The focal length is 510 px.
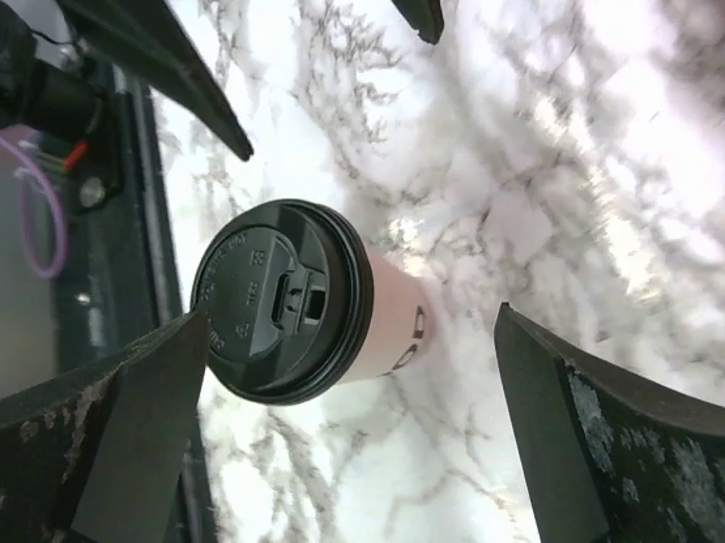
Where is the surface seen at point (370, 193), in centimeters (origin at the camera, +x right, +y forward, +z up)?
(0.5, 34.0, 5.2)

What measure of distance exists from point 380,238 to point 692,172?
0.574 feet

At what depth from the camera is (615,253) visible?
0.261m

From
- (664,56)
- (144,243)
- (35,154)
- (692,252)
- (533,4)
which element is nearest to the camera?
(692,252)

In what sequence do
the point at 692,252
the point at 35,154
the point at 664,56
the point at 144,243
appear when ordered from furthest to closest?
the point at 35,154
the point at 144,243
the point at 664,56
the point at 692,252

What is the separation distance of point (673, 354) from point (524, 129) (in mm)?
144

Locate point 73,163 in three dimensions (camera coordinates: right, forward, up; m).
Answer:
(-0.285, 0.504, 0.106)

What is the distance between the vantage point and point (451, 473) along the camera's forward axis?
0.281 m

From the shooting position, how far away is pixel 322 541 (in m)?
0.312

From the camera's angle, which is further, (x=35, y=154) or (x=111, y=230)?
(x=35, y=154)

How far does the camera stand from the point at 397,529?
29.0cm

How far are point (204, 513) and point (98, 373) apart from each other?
304 millimetres

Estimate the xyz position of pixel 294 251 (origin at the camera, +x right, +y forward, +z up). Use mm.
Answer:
(-28, 210, 8)

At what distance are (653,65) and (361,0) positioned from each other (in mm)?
212

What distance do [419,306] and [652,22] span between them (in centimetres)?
20.1

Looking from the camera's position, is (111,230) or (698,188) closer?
(698,188)

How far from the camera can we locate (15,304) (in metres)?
0.521

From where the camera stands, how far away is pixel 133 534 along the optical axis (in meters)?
0.105

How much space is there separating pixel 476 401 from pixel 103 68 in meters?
0.489

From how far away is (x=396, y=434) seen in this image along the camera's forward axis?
11.86 inches

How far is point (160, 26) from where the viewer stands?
150mm

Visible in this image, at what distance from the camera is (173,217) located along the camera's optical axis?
432 millimetres

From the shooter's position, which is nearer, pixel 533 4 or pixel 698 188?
pixel 698 188
